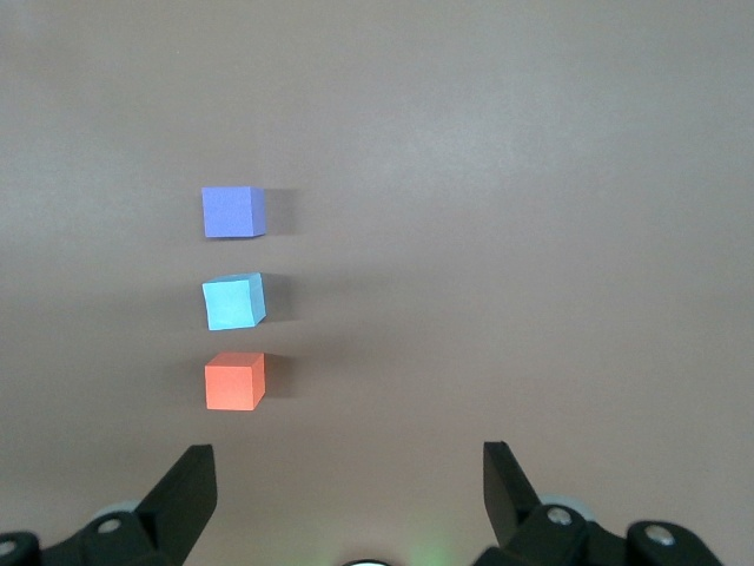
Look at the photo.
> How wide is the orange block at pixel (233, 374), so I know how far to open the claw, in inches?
Around 3.0 in, I'd say.
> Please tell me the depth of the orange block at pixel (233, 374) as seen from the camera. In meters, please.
Depth: 0.593 m.
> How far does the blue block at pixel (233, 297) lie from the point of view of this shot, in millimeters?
Looks like 557 mm.
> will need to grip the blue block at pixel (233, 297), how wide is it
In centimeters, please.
The blue block at pixel (233, 297): about 7.3 cm.
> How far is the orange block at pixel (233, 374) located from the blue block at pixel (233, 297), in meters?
Around 0.107 m.
